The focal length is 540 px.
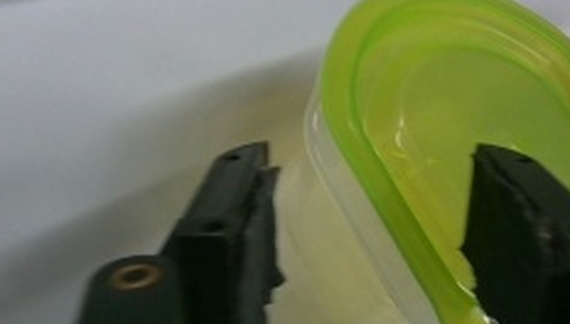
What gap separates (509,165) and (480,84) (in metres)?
0.056

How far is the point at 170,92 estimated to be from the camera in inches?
6.73

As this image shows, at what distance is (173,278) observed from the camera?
7.2 centimetres

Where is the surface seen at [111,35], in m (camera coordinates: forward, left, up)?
(0.173, 0.054, 0.040)

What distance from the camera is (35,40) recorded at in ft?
0.530

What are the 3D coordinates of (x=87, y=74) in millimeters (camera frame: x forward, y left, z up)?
(163, 58, 26)

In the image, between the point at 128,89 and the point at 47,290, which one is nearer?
the point at 47,290

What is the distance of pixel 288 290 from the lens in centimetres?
15.4

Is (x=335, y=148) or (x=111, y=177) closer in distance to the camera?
(x=335, y=148)

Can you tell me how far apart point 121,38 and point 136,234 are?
66 mm

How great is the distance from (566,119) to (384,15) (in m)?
0.067

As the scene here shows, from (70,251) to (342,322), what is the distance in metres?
0.077

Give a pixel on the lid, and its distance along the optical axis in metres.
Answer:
(441,121), 0.126 metres

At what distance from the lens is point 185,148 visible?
6.43 inches

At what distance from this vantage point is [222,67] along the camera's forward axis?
0.183 metres

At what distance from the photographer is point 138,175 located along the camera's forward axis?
0.153m

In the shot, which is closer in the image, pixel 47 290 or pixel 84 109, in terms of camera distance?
pixel 47 290

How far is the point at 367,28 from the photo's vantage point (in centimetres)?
11.1
